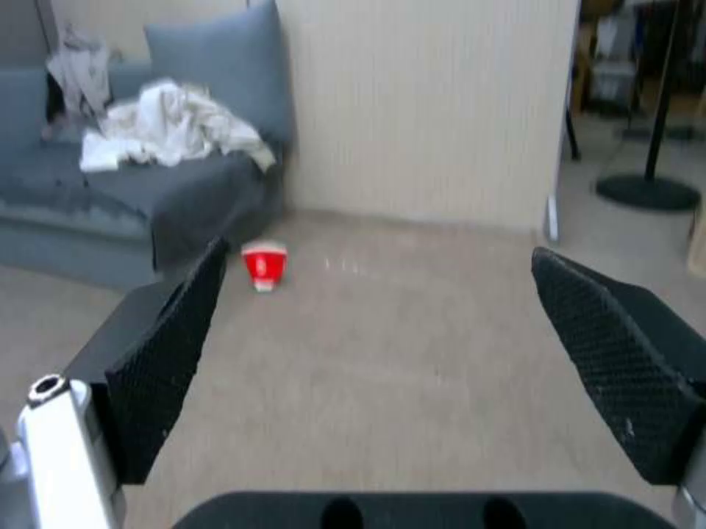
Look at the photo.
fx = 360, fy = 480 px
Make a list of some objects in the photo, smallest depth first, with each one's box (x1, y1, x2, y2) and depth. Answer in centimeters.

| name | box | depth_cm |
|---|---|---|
| gray sofa | [0, 2, 292, 289] | 108.4 |
| red cup | [241, 241, 288, 292] | 118.8 |
| white cloth | [80, 79, 275, 172] | 137.3 |
| blue-gray cushion | [146, 0, 293, 145] | 144.3 |
| black round stand base | [596, 174, 700, 212] | 159.8 |
| blue-gray cushion | [109, 62, 154, 101] | 166.1 |
| white cloth | [46, 27, 110, 116] | 171.5 |

